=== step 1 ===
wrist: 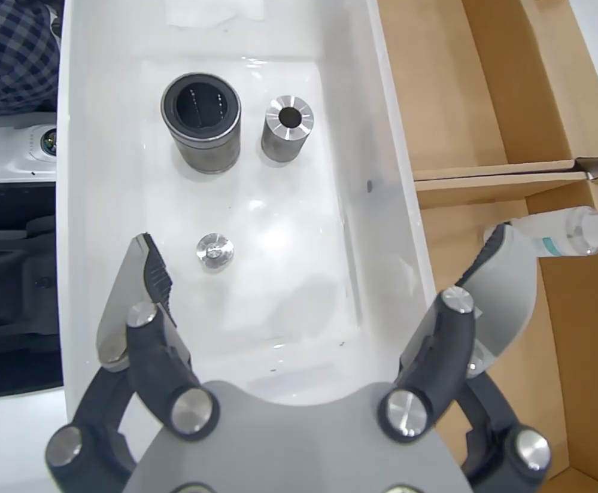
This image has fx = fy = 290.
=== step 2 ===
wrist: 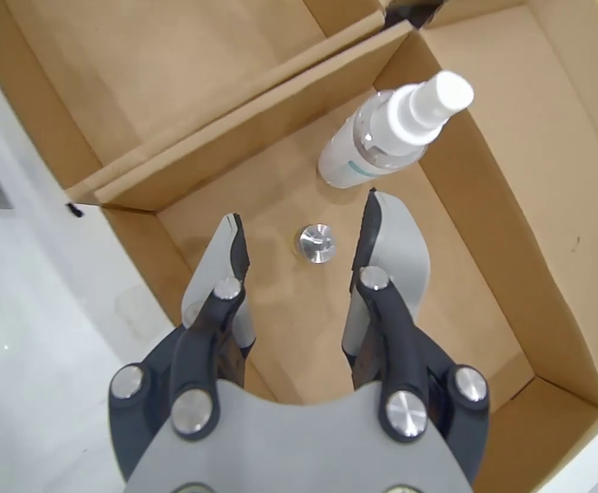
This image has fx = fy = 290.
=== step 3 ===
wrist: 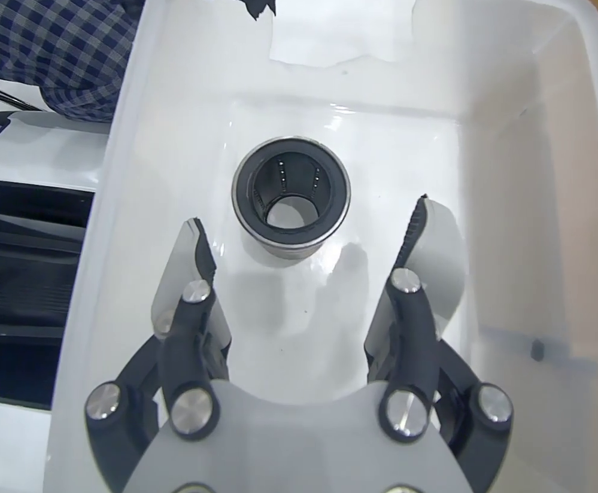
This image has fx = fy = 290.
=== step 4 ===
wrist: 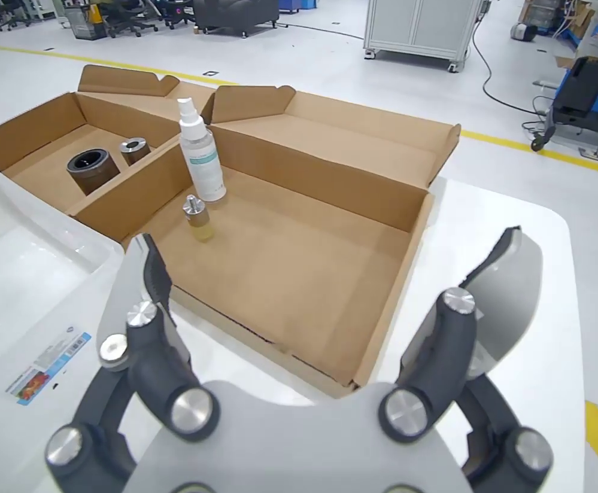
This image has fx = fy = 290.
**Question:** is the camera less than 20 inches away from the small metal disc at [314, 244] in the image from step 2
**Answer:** Yes

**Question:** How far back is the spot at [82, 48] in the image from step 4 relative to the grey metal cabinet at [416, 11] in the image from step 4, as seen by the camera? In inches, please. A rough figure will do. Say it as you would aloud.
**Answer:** Thirty-five inches

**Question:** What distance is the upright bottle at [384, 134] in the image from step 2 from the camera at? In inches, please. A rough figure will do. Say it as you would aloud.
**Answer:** Five inches

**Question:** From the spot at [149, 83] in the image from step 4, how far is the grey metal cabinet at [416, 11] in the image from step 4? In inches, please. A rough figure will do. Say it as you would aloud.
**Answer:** One hundred ten inches

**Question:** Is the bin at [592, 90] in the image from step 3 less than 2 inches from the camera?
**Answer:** No

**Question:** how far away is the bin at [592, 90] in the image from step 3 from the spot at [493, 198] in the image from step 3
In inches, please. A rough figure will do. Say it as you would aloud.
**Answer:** Three inches

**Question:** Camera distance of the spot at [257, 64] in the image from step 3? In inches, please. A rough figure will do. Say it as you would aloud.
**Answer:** Seven inches

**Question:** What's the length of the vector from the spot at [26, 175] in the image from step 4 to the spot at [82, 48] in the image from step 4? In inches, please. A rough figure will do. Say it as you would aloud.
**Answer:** One hundred sixty-three inches

